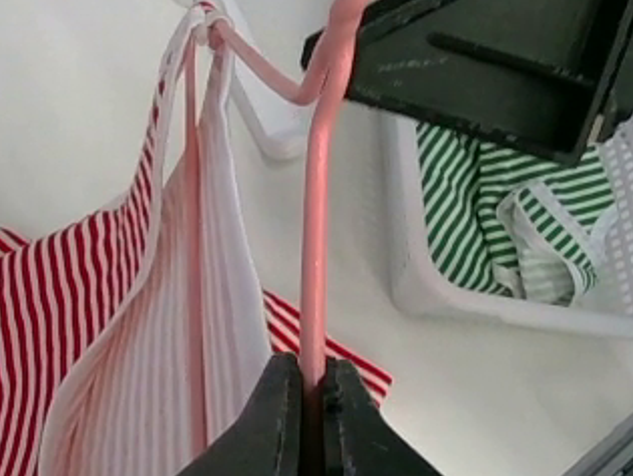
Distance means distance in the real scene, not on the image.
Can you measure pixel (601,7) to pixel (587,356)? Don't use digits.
Forty-seven centimetres

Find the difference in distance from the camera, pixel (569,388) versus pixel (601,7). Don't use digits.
Thirty-nine centimetres

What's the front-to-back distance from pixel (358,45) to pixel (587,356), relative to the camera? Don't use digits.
Forty-one centimetres

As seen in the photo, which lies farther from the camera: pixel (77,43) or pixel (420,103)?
Pixel (77,43)

